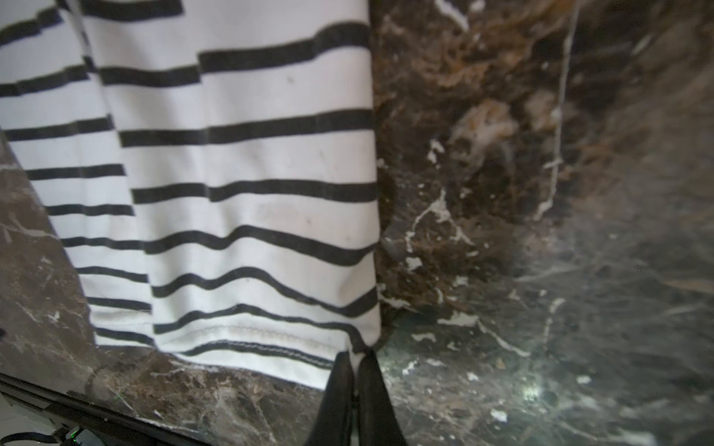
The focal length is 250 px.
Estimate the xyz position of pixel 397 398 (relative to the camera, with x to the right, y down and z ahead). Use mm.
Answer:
(19, 75, 113)

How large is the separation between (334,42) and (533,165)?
0.061 m

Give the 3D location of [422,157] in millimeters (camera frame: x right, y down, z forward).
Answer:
(20, -18, 75)

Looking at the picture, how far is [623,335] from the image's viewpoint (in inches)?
2.91

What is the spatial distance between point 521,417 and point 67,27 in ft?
0.707

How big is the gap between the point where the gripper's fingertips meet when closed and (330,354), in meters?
0.014

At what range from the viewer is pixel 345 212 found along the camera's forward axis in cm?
7.8

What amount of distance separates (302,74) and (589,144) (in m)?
0.076

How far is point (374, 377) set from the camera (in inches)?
3.06

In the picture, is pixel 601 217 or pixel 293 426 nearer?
pixel 601 217

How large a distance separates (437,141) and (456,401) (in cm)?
9.8

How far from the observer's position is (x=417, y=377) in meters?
0.105

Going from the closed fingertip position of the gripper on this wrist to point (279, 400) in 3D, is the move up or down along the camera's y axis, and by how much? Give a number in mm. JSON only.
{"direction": "down", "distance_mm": 47}

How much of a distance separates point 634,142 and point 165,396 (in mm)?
296

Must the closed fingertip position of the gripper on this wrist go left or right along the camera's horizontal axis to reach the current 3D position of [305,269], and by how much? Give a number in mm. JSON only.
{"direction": "left", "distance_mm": 19}

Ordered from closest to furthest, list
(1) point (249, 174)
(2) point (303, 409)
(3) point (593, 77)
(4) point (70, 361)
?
(3) point (593, 77) → (1) point (249, 174) → (2) point (303, 409) → (4) point (70, 361)

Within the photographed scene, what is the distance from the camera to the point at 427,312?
0.303 ft

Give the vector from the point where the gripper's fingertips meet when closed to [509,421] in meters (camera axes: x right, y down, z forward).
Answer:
(0.059, 0.022, 0.002)

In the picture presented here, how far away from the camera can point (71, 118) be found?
108mm

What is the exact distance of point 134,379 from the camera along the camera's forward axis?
0.679 feet

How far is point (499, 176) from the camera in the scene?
2.75 inches

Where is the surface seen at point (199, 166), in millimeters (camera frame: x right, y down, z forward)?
(-56, -18, 90)

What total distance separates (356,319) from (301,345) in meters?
0.035

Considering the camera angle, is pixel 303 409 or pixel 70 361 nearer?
pixel 303 409

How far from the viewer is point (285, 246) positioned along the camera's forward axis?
0.091 meters

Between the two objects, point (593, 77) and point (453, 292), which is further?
point (453, 292)

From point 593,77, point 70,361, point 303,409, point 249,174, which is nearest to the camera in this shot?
point 593,77
